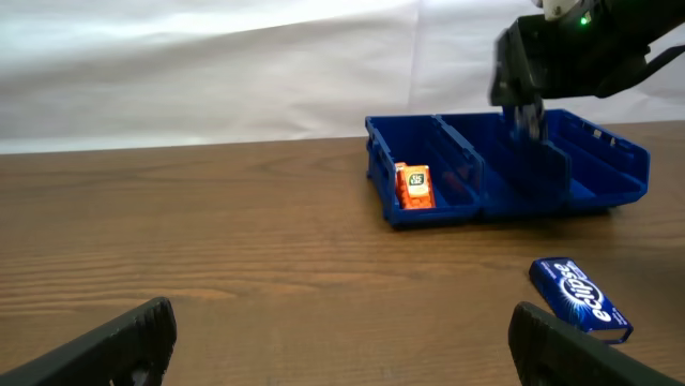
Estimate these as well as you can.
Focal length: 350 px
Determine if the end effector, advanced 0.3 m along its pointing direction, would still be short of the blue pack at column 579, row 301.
no

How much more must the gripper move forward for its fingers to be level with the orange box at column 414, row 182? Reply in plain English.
Around 0.299 m forward.

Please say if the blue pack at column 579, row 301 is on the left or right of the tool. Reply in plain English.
Easy: right.

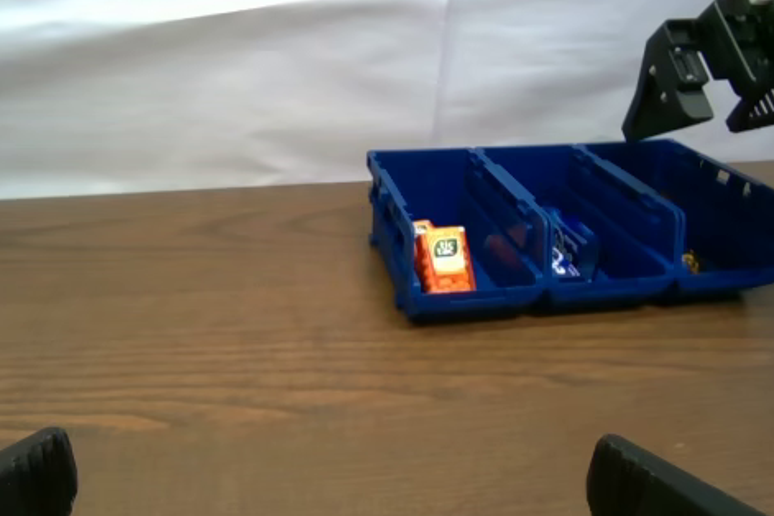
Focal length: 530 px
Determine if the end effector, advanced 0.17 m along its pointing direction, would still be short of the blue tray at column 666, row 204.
yes

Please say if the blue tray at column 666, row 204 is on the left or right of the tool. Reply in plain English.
Easy: right.

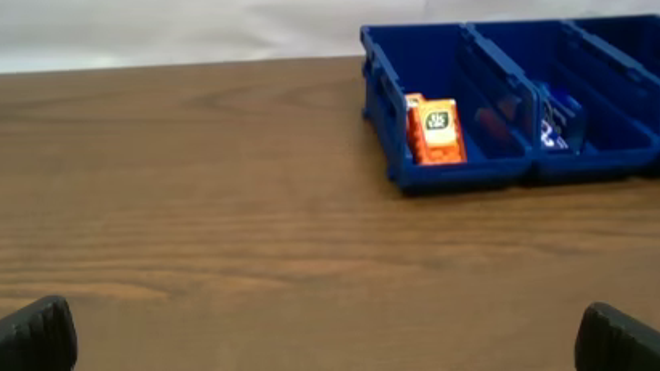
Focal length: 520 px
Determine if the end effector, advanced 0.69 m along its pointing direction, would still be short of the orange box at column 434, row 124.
no

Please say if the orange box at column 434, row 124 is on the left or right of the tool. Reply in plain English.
Easy: right.

